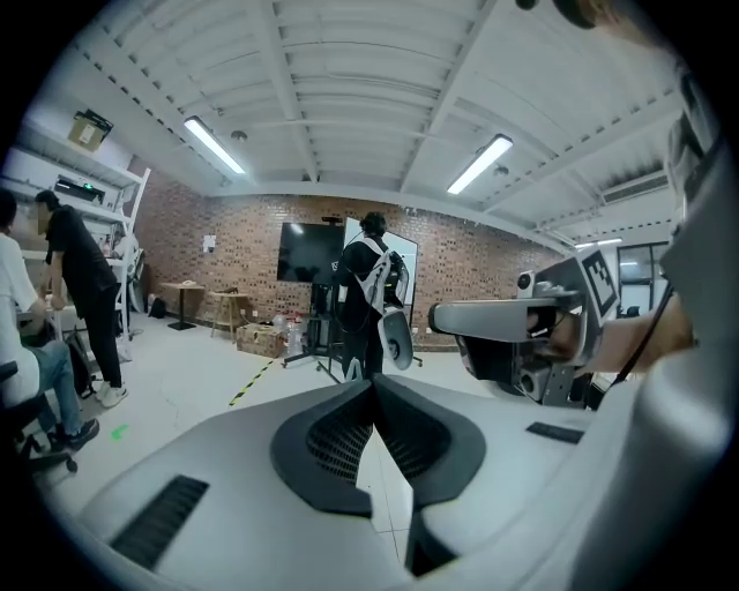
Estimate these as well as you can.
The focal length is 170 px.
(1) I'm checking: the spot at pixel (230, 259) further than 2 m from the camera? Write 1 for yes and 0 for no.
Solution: 1
